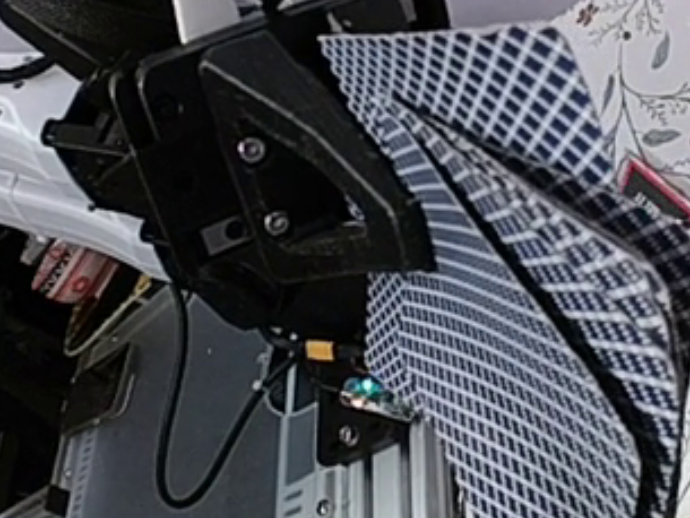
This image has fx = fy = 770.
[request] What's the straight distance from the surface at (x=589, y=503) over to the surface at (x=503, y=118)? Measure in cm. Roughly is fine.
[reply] Approx. 6 cm.
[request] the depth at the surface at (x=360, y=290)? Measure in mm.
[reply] Approx. 445 mm.
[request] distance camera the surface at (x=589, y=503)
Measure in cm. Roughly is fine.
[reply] Approx. 10 cm.
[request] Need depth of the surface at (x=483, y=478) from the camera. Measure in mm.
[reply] Approx. 135 mm.
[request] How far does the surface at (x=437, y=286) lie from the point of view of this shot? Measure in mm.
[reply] Approx. 146 mm.
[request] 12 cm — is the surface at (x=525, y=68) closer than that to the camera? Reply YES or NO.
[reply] YES.
